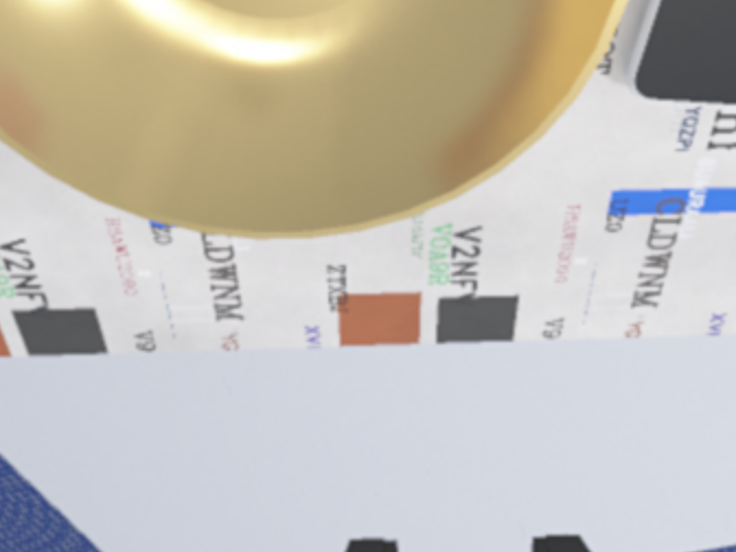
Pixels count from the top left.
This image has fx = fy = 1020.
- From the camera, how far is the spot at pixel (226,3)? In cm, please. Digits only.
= 28.8
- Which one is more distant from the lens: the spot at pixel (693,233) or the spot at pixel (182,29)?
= spot at pixel (693,233)
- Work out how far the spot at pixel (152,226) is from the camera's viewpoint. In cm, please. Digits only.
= 35.6
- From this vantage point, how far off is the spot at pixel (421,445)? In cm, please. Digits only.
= 45.8
